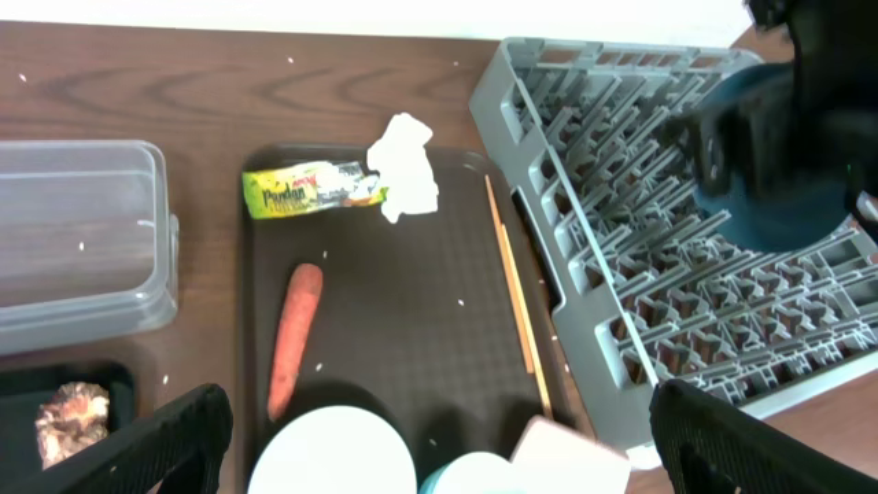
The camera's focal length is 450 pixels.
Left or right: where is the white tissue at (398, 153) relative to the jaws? Left.
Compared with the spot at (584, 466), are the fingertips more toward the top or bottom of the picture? Top.
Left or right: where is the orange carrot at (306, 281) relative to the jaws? Left.
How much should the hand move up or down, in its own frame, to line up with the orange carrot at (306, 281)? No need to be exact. Down 13 cm.
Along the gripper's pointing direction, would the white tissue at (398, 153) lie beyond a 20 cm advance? Yes.
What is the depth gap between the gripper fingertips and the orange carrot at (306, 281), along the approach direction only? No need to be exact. 28 cm.
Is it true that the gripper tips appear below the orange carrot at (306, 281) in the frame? Yes.
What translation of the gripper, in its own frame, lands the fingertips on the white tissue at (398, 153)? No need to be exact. Left 5 cm, down 5 cm, forward 43 cm.
